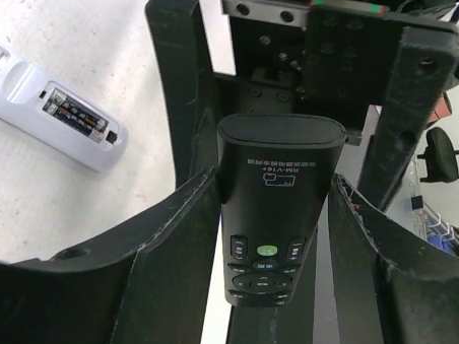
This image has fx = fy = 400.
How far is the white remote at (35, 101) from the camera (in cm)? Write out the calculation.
Real span ≈ 4.2 cm
Endpoints: (20, 129), (50, 76)
Span in the image = √((50 − 20)² + (129 − 76)²) = 61 px
Depth = focal length × real span ÷ span in the image = 400 × 4.2 ÷ 61 = 27.5 cm
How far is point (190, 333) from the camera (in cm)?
10.6
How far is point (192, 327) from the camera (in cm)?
10.7
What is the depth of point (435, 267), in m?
0.07
